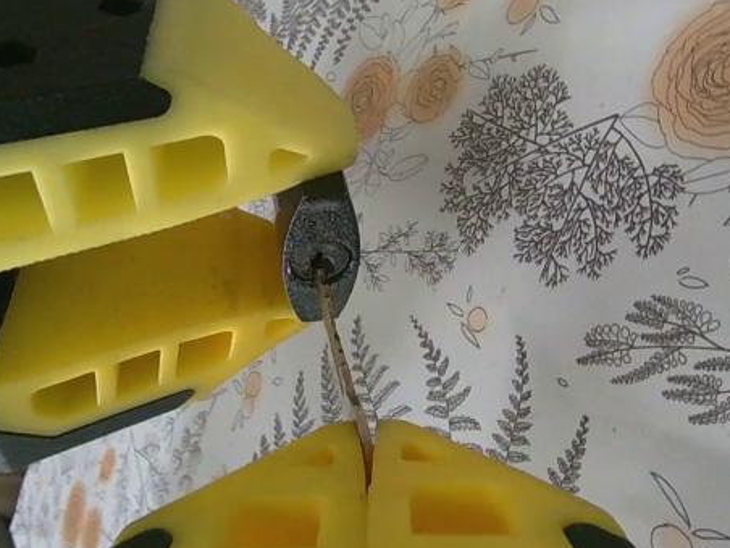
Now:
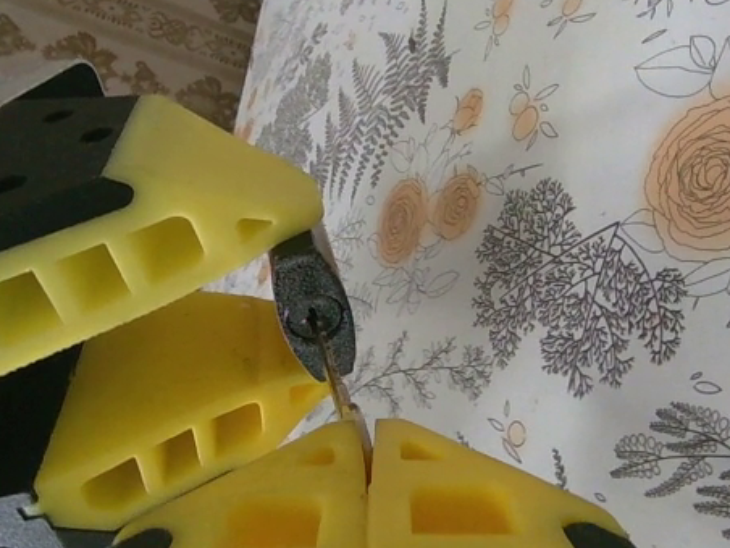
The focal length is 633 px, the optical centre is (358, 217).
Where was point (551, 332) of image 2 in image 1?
[528, 221]
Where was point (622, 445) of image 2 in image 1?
[593, 334]
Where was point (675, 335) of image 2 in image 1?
[666, 230]
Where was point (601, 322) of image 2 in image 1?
[585, 214]
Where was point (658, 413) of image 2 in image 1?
[636, 304]
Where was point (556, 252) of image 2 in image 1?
[543, 142]
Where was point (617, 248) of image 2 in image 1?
[613, 140]
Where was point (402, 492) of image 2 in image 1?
on the gripper
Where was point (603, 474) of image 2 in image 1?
[568, 361]
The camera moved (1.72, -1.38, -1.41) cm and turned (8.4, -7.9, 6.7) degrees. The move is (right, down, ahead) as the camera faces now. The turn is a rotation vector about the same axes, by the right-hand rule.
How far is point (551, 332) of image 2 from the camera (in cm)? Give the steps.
Match in image 1: (528, 221)
Lens distortion: small
Corrected for the turn = (528, 221) rotated by (-8.4, 7.9, -6.7) degrees = (633, 290)
Parallax in x = 633 - 551 = 82 px
Pixels from centre = 633 - 358 = 275 px
Depth = (focal length * move right - pixels from centre * move ahead) / parallax = (633 * 1.72 - 275 * (-1.41)) / 82 = (1088.76 - (-387.75)) / 82 = 1476.51 / 82 = 18.0 cm
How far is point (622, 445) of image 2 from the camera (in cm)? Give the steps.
Match in image 1: (593, 334)
Lens distortion: small
Corrected for the turn = (593, 334) rotated by (-8.4, 7.9, -6.7) degrees = (729, 408)
Parallax in x = 729 - 622 = 107 px
Pixels from centre = 729 - 358 = 371 px
Depth = (focal length * move right - pixels from centre * move ahead) / parallax = (633 * 1.72 - 371 * (-1.41)) / 107 = (1088.76 - (-523.11)) / 107 = 1611.87 / 107 = 15.1 cm
